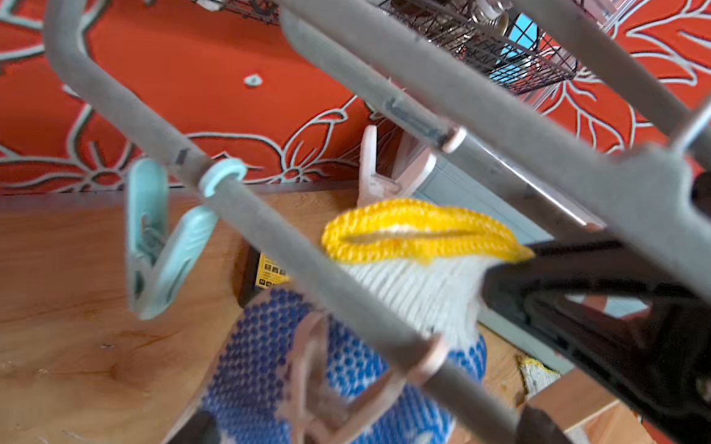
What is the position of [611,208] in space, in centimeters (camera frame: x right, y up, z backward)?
(5.8, 0.3, -9.1)

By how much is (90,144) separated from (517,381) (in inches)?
22.56

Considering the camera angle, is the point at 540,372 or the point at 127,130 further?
the point at 540,372

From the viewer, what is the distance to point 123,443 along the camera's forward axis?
11.85 inches

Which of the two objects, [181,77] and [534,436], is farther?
[181,77]

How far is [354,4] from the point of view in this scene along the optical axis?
0.096 meters

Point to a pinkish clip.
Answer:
(329,399)

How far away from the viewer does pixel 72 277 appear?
0.347 metres

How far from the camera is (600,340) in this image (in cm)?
14.0

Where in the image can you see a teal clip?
[158,248]

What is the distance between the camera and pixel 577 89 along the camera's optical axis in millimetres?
732

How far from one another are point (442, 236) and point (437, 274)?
0.012m

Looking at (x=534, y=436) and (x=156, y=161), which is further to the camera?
(x=156, y=161)

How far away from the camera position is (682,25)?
61.9cm

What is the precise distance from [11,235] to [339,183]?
1.316ft

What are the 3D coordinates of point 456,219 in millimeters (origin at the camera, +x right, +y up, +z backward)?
(34, 1, -135)

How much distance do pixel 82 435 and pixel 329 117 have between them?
0.396m

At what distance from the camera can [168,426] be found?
32.2 cm

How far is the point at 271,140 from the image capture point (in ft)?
1.689

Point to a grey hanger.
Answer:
(469, 96)
